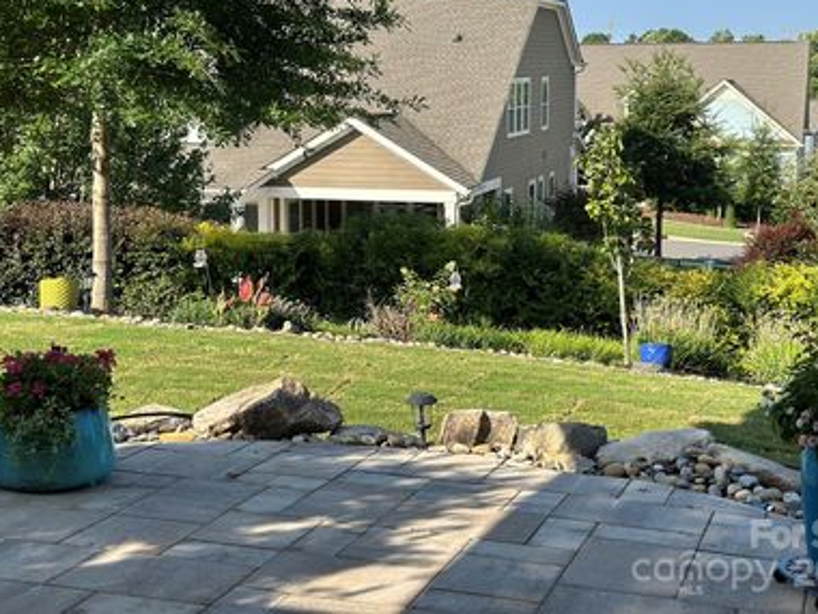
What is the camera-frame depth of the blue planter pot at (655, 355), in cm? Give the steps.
Edges: (639, 355), (672, 355)
Actual size parallel to the image plane: about 36.1 cm
Apparent size = 672 - 639 = 33 px
Focal length: about 1080 px
Distance from the camera = focal length * actual size / apparent size = 1080 * 36.1 / 33 = 1181.5 cm
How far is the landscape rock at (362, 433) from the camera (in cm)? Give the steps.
Edges: (333, 432), (388, 436)
Actual size parallel to the image plane: about 33.6 cm
Apparent size = sqrt((388 - 333)^2 + (436 - 432)^2) = 55 px
Distance from the camera = focal length * actual size / apparent size = 1080 * 33.6 / 55 = 659.8 cm
